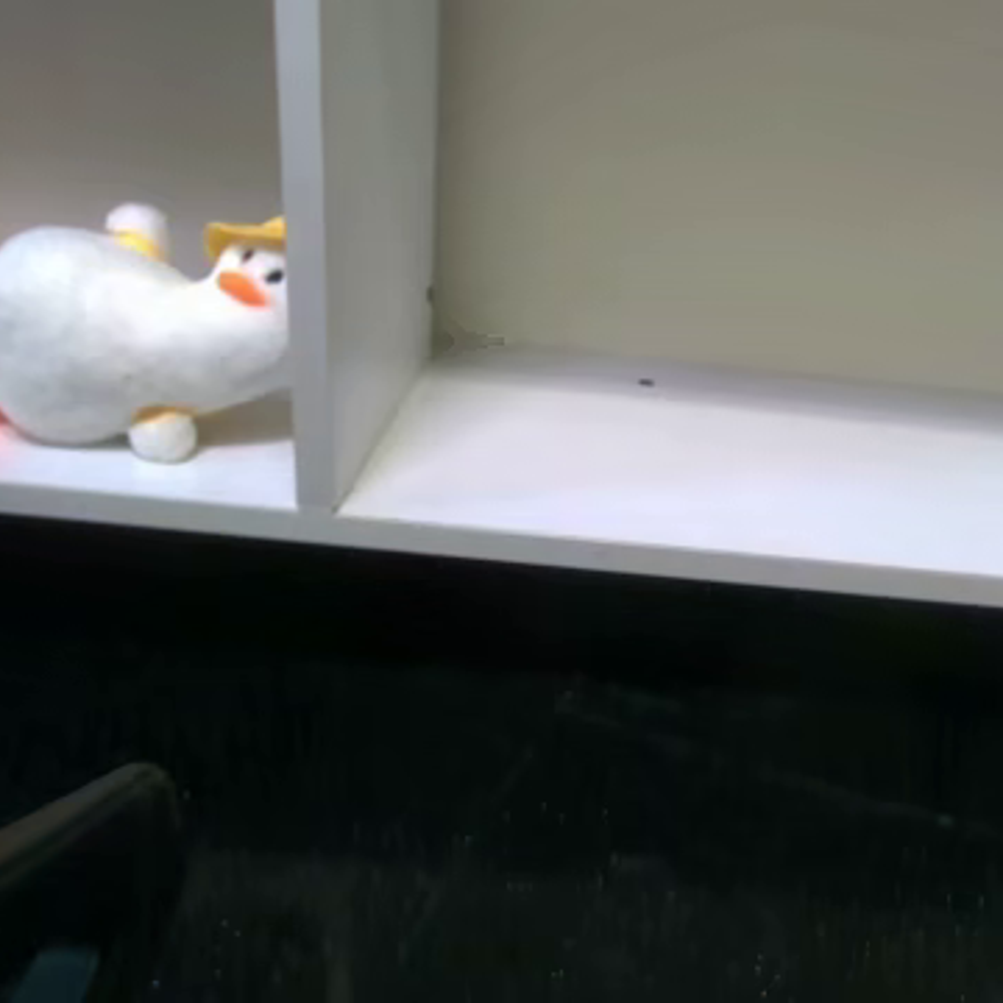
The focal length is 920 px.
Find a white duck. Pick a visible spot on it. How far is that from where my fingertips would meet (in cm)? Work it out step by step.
Where the fingertips would meet: at (619, 834), depth ≈ 9.7 cm
White duck: at (123, 346), depth ≈ 29.8 cm
Ahead = object depth - fingertip depth = 29.8 - 9.7 = 20.1 cm
Right of the fingertips ≈ -16.2 cm
Down from the fingertips ≈ -8.8 cm
Distance = √(ahead² + right² + down²) = √(20.1² + (-16.2)² + (-8.8)²) = 27.3 cm
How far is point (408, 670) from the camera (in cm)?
38.9
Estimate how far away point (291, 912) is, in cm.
27.8
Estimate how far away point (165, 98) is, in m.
0.388
